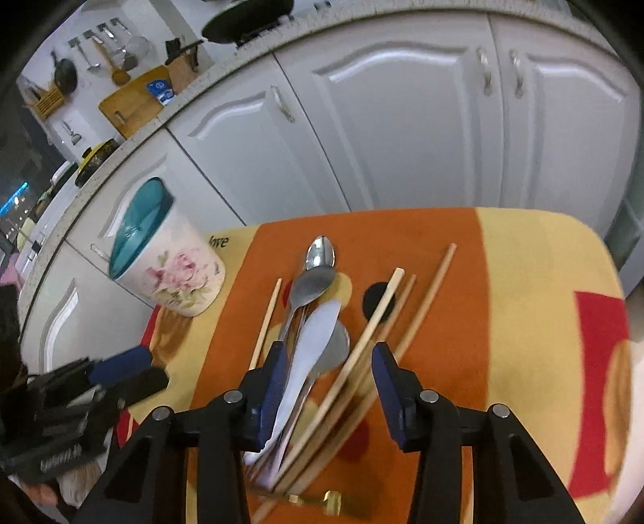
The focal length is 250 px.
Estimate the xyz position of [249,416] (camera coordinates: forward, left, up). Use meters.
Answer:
(0.070, 0.024, -0.042)

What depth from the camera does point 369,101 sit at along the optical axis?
412mm

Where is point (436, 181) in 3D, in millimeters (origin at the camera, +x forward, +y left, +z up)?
(543, -283, 265)

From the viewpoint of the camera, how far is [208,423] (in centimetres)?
6.1

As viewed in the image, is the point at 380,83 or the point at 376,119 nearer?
the point at 380,83

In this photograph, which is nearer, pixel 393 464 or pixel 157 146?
pixel 393 464

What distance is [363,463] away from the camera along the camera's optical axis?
0.132m

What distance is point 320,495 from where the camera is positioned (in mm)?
127

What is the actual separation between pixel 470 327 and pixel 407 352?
5.0 centimetres

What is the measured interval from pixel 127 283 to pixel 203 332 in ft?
0.343

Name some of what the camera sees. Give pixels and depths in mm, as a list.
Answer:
- gold fork (326, 499): 123 mm
- floral utensil holder (178, 277): 228 mm
- white plastic spoon (313, 343): 169 mm

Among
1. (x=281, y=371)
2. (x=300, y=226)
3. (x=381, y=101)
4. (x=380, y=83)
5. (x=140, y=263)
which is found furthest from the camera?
(x=381, y=101)

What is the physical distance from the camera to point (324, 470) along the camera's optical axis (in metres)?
0.138

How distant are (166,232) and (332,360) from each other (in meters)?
0.193

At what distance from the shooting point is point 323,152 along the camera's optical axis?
0.571 meters

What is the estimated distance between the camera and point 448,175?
1.685ft

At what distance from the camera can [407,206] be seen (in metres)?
0.651

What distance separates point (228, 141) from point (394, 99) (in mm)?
468
